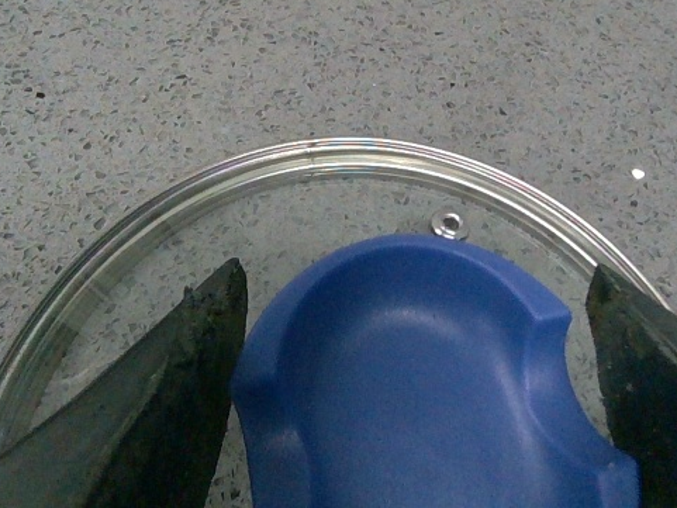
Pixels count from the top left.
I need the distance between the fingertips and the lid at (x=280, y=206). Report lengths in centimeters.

5.8 centimeters

